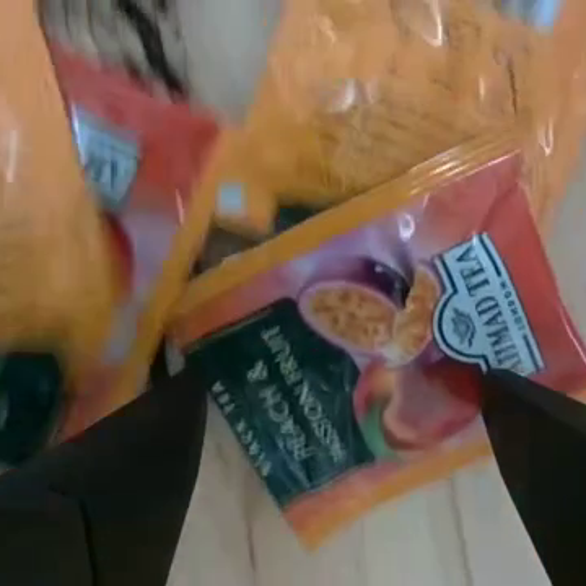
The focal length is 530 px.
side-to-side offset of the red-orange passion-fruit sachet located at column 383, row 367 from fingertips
0.7 centimetres right
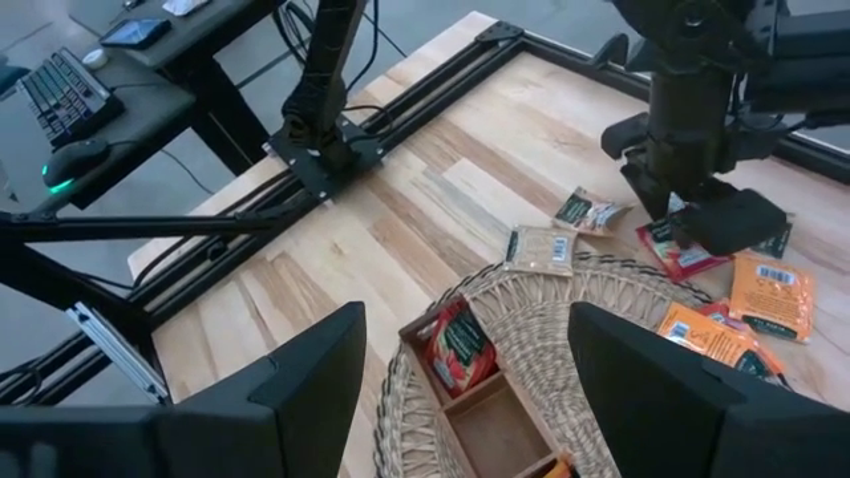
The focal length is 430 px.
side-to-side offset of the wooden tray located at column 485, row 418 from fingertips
4.5 centimetres right
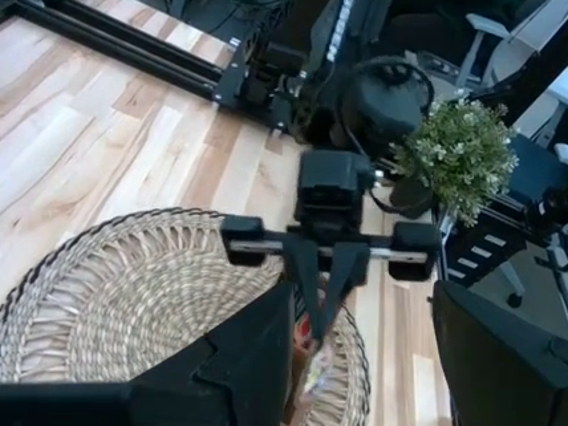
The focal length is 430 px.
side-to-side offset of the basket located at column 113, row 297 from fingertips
23.2 centimetres left
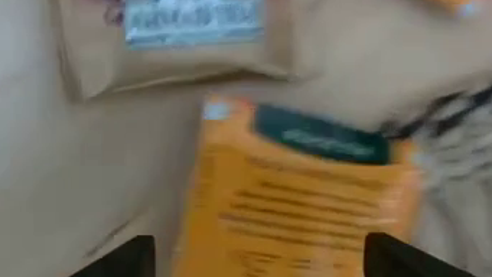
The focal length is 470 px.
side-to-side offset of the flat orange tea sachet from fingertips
0.7 centimetres right
